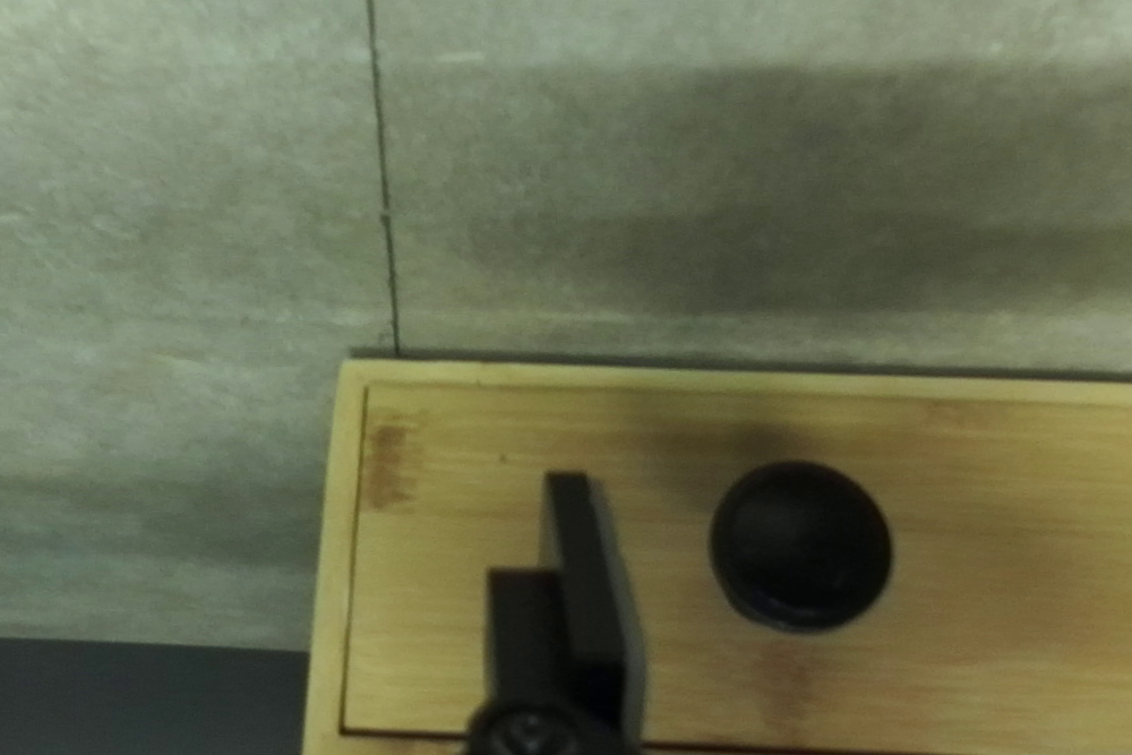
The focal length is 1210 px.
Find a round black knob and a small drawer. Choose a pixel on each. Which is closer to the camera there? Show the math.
Round black knob: pixel (800, 546), depth ~ 20.3 cm
Small drawer: pixel (1012, 546), depth ~ 22.5 cm
Compare the depths: 20.3 < 22.5
Closer to the camera: round black knob
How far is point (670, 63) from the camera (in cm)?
16.6
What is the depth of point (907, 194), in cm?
19.1
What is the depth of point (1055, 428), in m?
0.23
